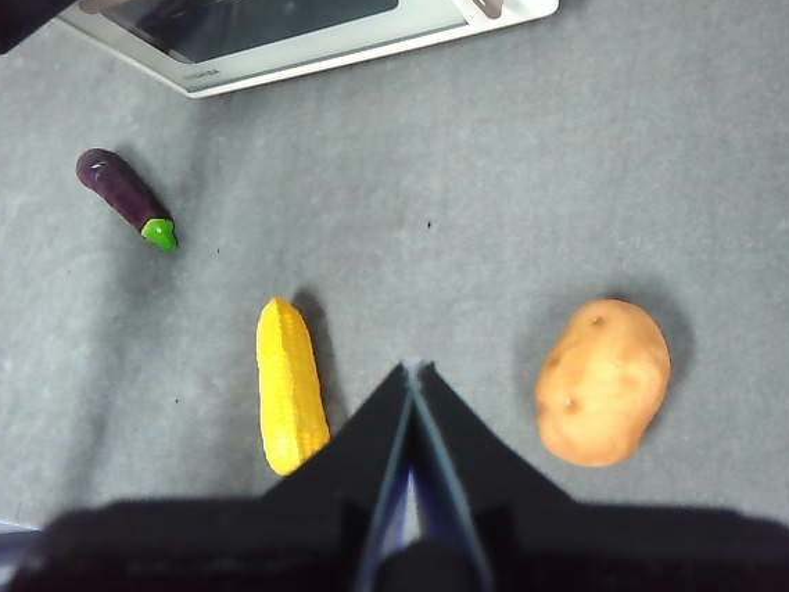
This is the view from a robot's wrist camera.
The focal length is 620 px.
Which way would a fan aimed from the corn at the potato push the air, left or right as seen by the camera?
right

If the two objects switched spots, which would shift right in the camera's view, the potato or the corn?
the corn

